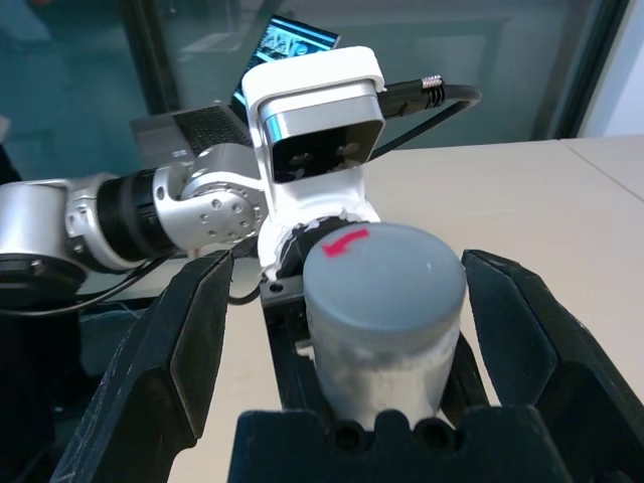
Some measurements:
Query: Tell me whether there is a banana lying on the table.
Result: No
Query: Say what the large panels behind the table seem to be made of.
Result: Glass
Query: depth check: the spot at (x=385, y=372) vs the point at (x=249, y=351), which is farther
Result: point at (x=249, y=351)
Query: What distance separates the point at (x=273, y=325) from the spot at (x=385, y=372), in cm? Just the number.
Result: 6.1
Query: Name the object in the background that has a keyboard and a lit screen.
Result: A laptop
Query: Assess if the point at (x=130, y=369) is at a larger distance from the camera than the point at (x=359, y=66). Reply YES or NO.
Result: NO
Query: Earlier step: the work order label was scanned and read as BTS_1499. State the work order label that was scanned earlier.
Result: BTS_1499
